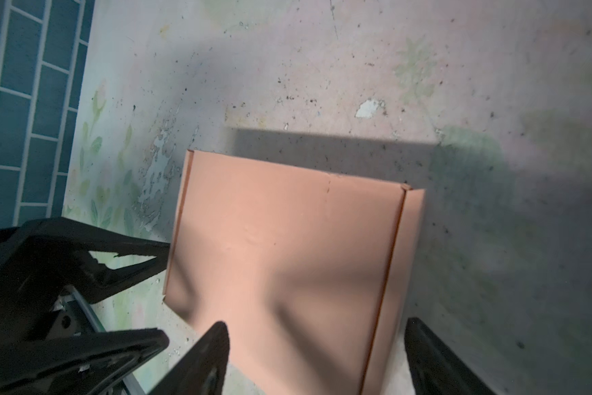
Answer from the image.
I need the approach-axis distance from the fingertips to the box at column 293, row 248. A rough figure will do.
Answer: 3 cm
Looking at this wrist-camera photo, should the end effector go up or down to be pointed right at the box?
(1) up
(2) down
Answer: 1
